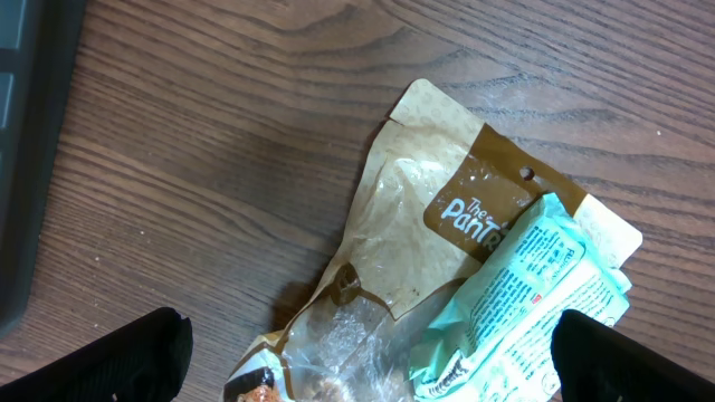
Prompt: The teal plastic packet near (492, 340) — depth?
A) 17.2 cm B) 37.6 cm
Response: A)

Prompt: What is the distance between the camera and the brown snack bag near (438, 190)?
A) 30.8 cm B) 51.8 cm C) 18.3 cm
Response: C)

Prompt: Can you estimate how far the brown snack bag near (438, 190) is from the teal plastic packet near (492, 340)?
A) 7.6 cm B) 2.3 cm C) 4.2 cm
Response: A)

